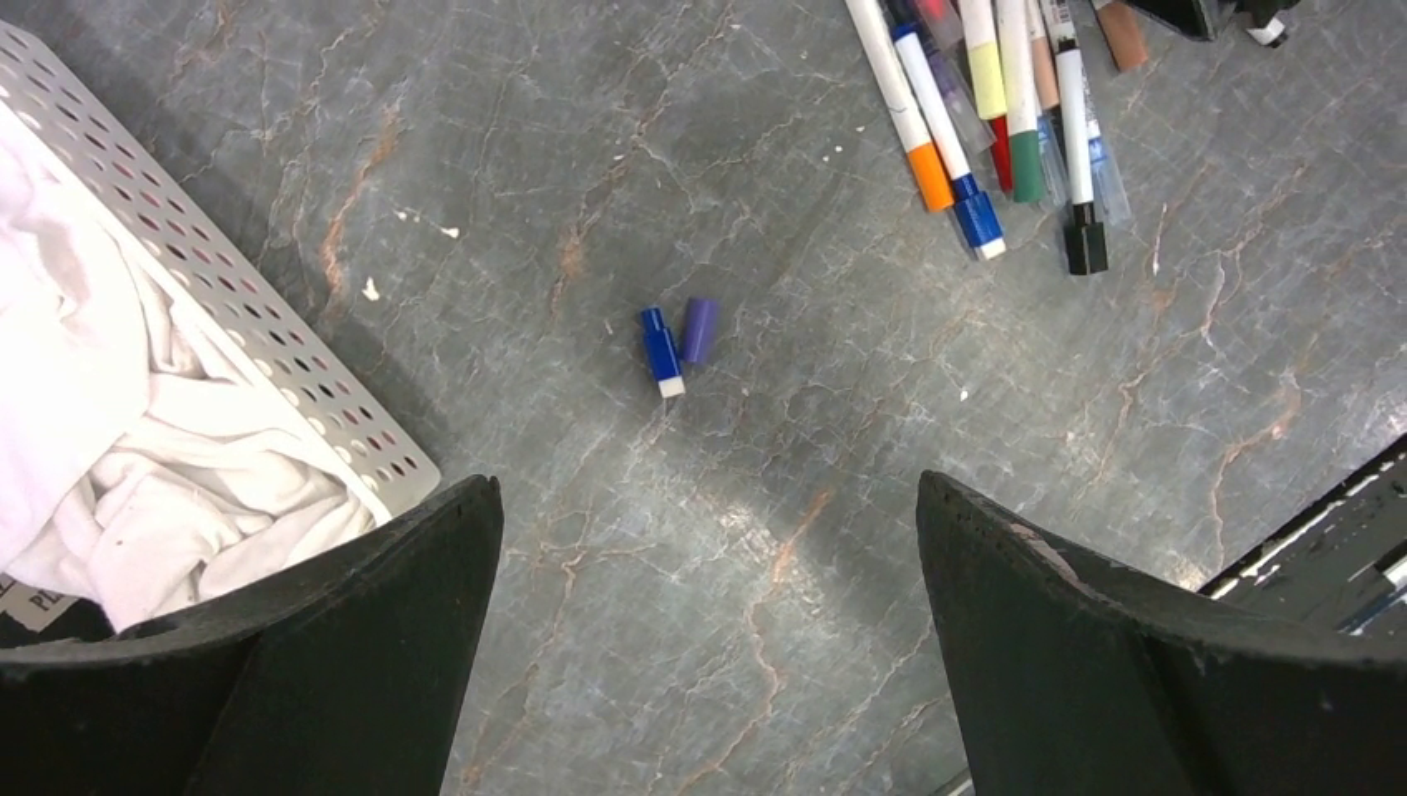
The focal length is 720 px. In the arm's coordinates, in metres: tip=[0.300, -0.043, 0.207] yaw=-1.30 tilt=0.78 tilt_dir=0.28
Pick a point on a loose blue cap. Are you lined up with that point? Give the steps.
Loose blue cap: at (661, 349)
Going straight down, the gripper lands at: (711, 398)
Gap right in the picture ≈ -0.022 m
Gap up in the picture ≈ 0.024 m
Picture right, in the arm's axes = (cos(yaw), sin(yaw)) = (cos(-1.30), sin(-1.30)) = (0.267, -0.964)
Picture up, in the arm's axes = (-sin(yaw), cos(yaw)) = (0.964, 0.267)
Move = gap right · picture right + gap up · picture up = -0.022 · (0.267, -0.964) + 0.024 · (0.964, 0.267) = (0.017, 0.028) m
Goal = tip + move = (0.300, -0.043) + (0.017, 0.028) = (0.317, -0.015) m
Length of the move = √(0.017² + 0.028²) = 0.033 m
Lined up (within 0.02 m)? 0.033 ≥ 0.02, so no
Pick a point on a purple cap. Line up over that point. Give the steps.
Purple cap: at (699, 329)
Going straight down, the gripper lands at: (711, 398)
Gap right in the picture ≈ -0.005 m
Gap up in the picture ≈ 0.034 m
Picture right, in the arm's axes = (cos(yaw), sin(yaw)) = (cos(-1.30), sin(-1.30)) = (0.267, -0.964)
Picture up, in the arm's axes = (-sin(yaw), cos(yaw)) = (0.964, 0.267)
Move = gap right · picture right + gap up · picture up = -0.005 · (0.267, -0.964) + 0.034 · (0.964, 0.267) = (0.031, 0.014) m
Goal = tip + move = (0.300, -0.043) + (0.031, 0.014) = (0.331, -0.029) m
Length of the move = √(0.031² + 0.014²) = 0.034 m
Lined up before moving (within 0.02 m)? 0.034 ≥ 0.02, so no
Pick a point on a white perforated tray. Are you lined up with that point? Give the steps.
White perforated tray: at (249, 315)
Going straight down, the gripper lands at: (711, 398)
Gap right in the picture ≈ -0.189 m
Gap up in the picture ≈ 0.040 m
Picture right, in the arm's axes = (cos(yaw), sin(yaw)) = (cos(-1.30), sin(-1.30)) = (0.267, -0.964)
Picture up, in the arm's axes = (-sin(yaw), cos(yaw)) = (0.964, 0.267)
Move = gap right · picture right + gap up · picture up = -0.189 · (0.267, -0.964) + 0.040 · (0.964, 0.267) = (-0.012, 0.193) m
Goal = tip + move = (0.300, -0.043) + (-0.012, 0.193) = (0.288, 0.150) m
Length of the move = √((-0.012)² + 0.193²) = 0.193 m
Lined up (within 0.02 m)? 0.193 ≥ 0.02, so no
